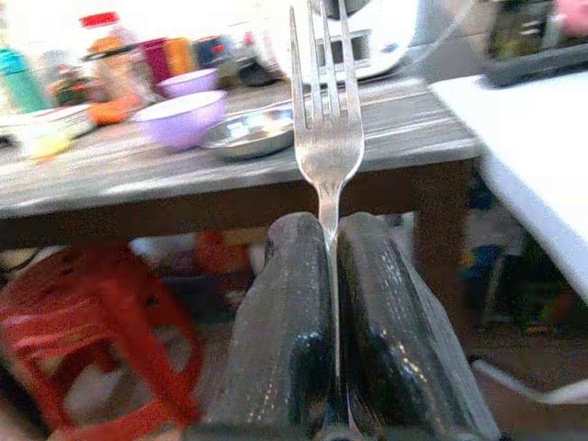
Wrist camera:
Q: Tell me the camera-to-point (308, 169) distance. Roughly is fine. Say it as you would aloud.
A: Twelve centimetres
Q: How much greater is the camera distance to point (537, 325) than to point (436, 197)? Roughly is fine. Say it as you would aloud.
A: Forty-six centimetres
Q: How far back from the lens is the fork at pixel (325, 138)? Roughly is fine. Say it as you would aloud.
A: Twelve centimetres
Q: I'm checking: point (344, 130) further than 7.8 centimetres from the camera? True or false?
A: True
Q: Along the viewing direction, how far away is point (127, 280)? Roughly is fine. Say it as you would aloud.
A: Eighty-three centimetres
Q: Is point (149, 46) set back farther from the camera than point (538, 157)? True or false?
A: True
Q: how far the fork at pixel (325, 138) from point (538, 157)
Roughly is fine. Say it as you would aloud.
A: Thirty-one centimetres
